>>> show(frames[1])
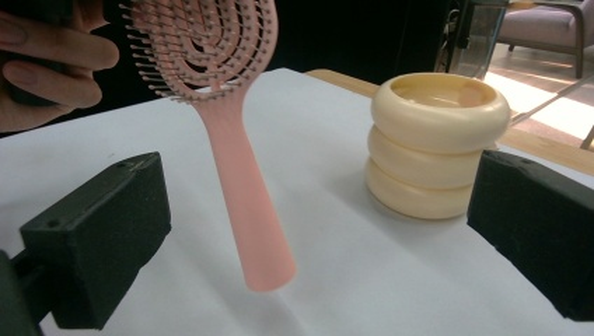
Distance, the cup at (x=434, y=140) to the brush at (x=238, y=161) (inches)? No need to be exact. 6 inches.
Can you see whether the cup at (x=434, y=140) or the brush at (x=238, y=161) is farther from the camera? The cup.
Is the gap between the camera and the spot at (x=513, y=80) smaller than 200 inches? Yes.
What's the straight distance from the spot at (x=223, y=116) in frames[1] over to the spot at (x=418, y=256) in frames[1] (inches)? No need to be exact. 7 inches.
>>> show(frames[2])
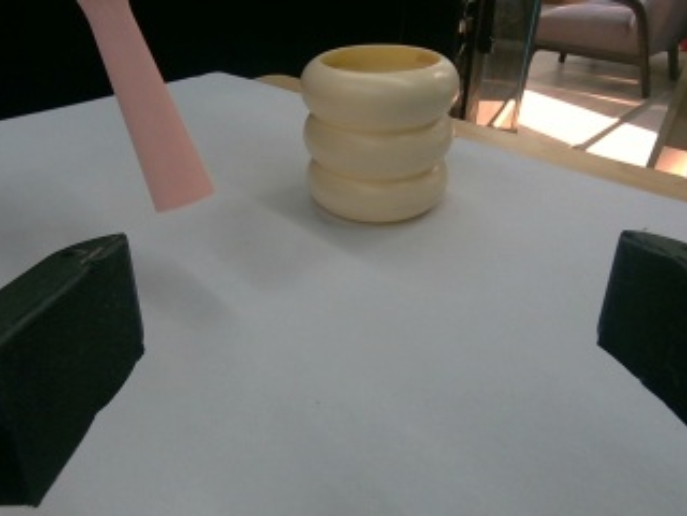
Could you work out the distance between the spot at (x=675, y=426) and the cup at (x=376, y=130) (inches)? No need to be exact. 8 inches.
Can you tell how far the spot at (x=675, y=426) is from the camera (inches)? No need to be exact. 7 inches.
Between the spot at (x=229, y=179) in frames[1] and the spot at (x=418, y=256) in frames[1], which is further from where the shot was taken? The spot at (x=418, y=256) in frames[1].
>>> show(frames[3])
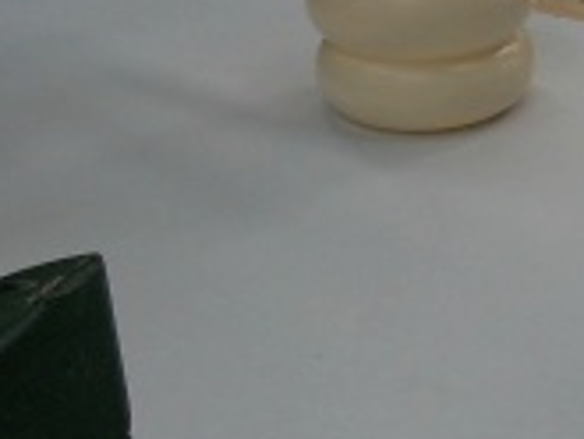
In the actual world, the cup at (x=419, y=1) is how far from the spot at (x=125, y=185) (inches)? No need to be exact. 6 inches.
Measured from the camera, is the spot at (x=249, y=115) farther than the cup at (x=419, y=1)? Yes.
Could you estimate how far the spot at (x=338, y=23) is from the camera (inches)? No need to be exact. 13 inches.
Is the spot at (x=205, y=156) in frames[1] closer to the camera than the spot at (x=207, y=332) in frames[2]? No.
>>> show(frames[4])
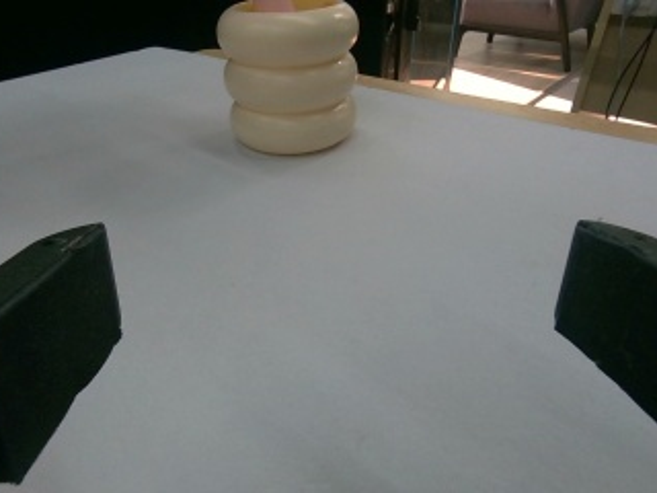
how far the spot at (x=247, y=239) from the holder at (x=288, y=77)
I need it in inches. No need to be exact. 5 inches.
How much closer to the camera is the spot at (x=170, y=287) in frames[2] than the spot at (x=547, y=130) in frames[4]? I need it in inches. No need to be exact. 4 inches.
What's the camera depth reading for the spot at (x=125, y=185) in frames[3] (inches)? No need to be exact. 13 inches.
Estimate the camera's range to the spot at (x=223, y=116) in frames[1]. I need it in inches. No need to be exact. 6 inches.
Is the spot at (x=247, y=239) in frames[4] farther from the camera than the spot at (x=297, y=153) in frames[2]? No.
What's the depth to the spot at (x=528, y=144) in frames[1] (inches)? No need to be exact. 15 inches.
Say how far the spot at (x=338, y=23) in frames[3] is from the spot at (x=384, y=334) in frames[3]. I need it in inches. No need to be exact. 6 inches.
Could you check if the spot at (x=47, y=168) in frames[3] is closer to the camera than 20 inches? Yes.
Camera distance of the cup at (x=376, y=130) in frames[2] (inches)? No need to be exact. 11 inches.
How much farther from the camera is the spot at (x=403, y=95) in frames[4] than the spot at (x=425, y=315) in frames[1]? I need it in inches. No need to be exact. 10 inches.
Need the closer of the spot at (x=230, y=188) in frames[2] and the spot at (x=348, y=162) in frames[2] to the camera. The spot at (x=348, y=162) in frames[2].
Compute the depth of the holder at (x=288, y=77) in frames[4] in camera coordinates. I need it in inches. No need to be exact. 12 inches.
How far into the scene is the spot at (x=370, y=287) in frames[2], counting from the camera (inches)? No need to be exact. 11 inches.
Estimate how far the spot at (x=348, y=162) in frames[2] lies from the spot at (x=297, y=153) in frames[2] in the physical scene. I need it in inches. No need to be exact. 6 inches.
